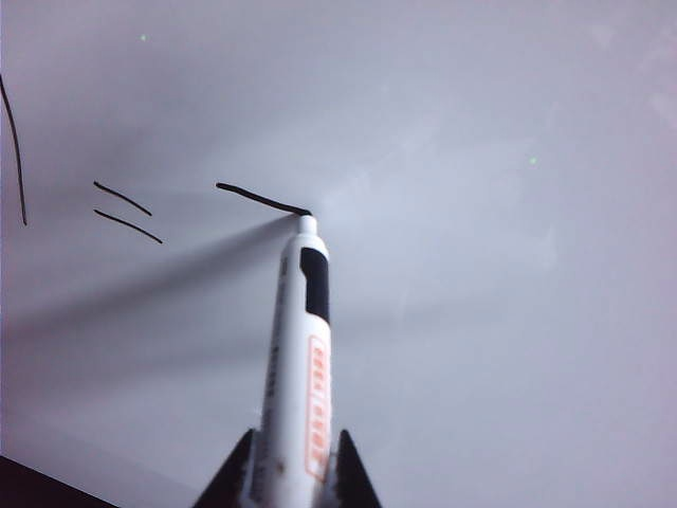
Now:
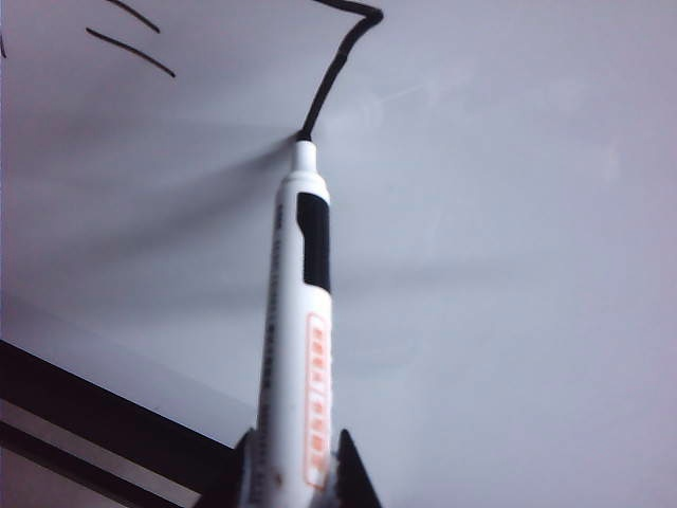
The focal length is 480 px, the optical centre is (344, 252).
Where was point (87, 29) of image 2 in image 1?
[95, 210]
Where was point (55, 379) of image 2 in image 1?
[34, 483]
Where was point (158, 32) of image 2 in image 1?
[150, 215]
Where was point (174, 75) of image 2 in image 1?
[160, 242]
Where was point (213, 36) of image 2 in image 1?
[191, 219]
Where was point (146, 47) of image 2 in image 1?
[140, 223]
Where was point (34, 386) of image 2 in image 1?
[14, 491]
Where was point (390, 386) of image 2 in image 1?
hidden
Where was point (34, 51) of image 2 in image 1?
[49, 222]
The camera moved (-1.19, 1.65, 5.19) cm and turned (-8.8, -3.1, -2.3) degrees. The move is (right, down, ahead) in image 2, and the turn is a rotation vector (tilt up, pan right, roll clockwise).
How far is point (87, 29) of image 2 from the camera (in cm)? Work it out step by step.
In image 1: (95, 210)
Lens distortion: small
With the camera's turn undone = (95, 210) rotated by (8.8, 3.1, 2.3) degrees = (124, 127)
Shift in y = 127 - 29 = 98 px
Pixels from centre = 127 - 252 = -125 px
Depth = (focal length × move down - pixels from centre × move ahead) / shift = (480 × 1.65 - (-125) × 5.19) / 98 = (792 - (-648.75)) / 98 = 1440.75 / 98 = 14.7 cm
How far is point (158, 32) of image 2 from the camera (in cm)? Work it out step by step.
In image 1: (150, 215)
Lens distortion: small
With the camera's turn undone = (150, 215) rotated by (8.8, 3.1, 2.3) degrees = (178, 134)
Shift in y = 134 - 32 = 102 px
Pixels from centre = 134 - 252 = -118 px
Depth = (focal length × move down - pixels from centre × move ahead) / shift = (480 × 1.65 - (-118) × 5.19) / 102 = (792 - (-612.42)) / 102 = 1404.42 / 102 = 13.8 cm
